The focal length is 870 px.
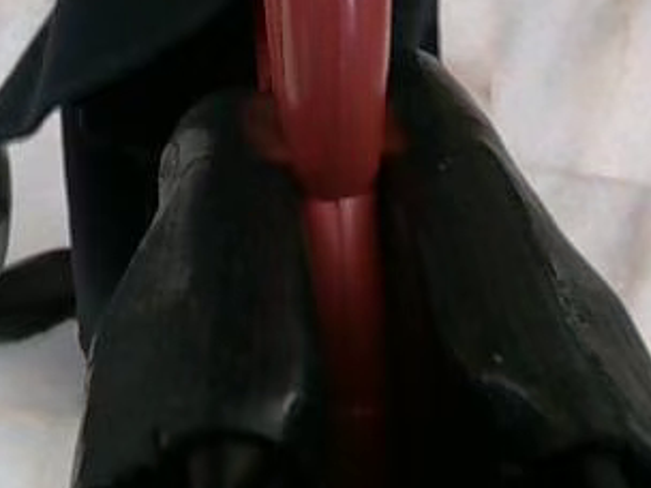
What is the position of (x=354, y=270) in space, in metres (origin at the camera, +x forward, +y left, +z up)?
(0.069, -0.002, -0.002)

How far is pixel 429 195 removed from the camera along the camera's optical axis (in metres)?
0.068

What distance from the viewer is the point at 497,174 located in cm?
7.0

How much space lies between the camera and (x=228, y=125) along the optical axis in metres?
0.072

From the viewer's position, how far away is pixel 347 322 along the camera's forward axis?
68mm

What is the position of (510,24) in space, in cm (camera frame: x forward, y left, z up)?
(93.6, -19.9, 23.8)

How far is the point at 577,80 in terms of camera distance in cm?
92.7

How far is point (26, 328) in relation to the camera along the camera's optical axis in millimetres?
764

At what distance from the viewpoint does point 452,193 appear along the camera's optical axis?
2.66 inches

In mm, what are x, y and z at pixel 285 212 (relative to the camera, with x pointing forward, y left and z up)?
(66, 3, 2)

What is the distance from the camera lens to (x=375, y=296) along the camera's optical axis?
2.73 inches

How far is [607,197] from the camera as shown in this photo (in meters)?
0.894
